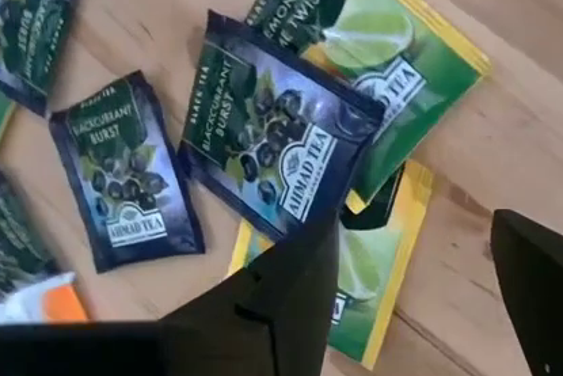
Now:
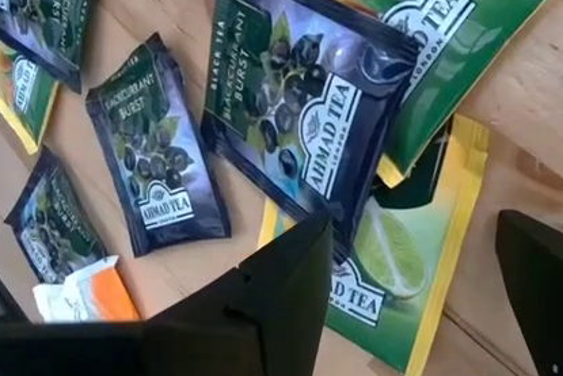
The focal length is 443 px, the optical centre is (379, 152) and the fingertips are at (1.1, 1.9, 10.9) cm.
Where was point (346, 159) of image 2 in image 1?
[321, 191]
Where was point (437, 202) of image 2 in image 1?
[390, 225]
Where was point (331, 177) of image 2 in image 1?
[307, 205]
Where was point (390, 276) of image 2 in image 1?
[351, 283]
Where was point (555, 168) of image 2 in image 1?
[479, 201]
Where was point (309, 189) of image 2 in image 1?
[286, 214]
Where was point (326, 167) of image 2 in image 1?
[303, 197]
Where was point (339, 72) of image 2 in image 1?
[318, 123]
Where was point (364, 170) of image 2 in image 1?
[336, 200]
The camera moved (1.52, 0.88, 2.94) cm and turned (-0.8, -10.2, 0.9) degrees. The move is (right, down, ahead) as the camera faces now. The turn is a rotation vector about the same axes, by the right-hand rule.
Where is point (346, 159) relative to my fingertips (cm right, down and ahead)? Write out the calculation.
Same point in image 1: (321, 191)
Lens distortion: small
Corrected for the turn = (321, 191) rotated by (0.8, 10.2, -0.9) degrees = (401, 185)
Parallax in x = 401 - 346 = 55 px
Pixels from centre = 401 - 379 = 22 px
Depth = (focal length · move right - pixels from centre · move ahead) / parallax = (443 · 1.52 - 22 · 2.94) / 55 = (673.36 - 64.68) / 55 = 608.68 / 55 = 11.1 cm
Right of the camera = (x - centre x) · depth / focal length = (346 - 379) · 11.1 / 443 = -0.8 cm
Down from the camera = (y - centre y) · depth / focal length = (159 - 152) · 11.1 / 443 = 0.2 cm
Offset = (right, down, depth) - fingertips = (-0.8, 0.2, 11.1) - (1.1, 1.9, 10.9) = (-1.9, -1.7, 0.2) cm
Between the fingers? maybe
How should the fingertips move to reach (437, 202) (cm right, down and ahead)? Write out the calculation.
Same point in image 1: (390, 225)
Lens distortion: small
Corrected for the turn = (390, 225) rotated by (0.8, 10.2, -0.9) degrees = (471, 219)
Parallax in x = 471 - 437 = 34 px
Pixels from centre = 471 - 379 = 92 px
Depth = (focal length · move right - pixels from centre · move ahead) / parallax = (443 · 1.52 - 92 · 2.94) / 34 = (673.36 - 270.48) / 34 = 402.88 / 34 = 11.8 cm
Right of the camera = (x - centre x) · depth / focal length = (437 - 379) · 11.8 / 443 = 1.5 cm
Down from the camera = (y - centre y) · depth / focal length = (202 - 152) · 11.8 / 443 = 1.3 cm
Offset = (right, down, depth) - fingertips = (1.5, 1.3, 11.8) - (1.1, 1.9, 10.9) = (0.4, -0.6, 0.9) cm
Between the fingers? maybe
